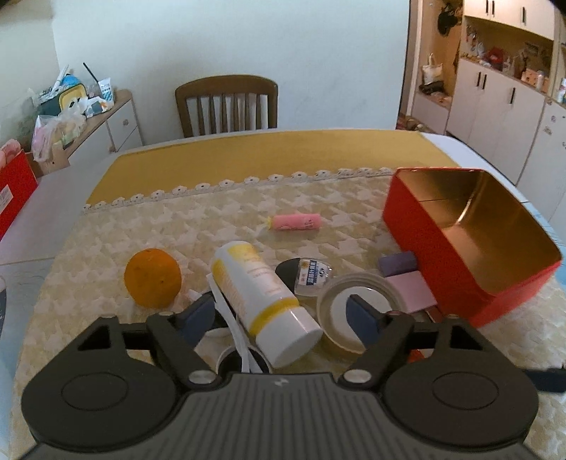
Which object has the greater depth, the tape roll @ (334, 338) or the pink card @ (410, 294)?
the pink card

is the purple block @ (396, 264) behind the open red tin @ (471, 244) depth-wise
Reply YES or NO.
NO

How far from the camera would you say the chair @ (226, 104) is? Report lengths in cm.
104.0 cm

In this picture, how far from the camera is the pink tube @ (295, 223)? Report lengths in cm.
29.4 cm

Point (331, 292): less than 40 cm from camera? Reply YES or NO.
YES

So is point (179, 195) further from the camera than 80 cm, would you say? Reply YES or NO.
NO

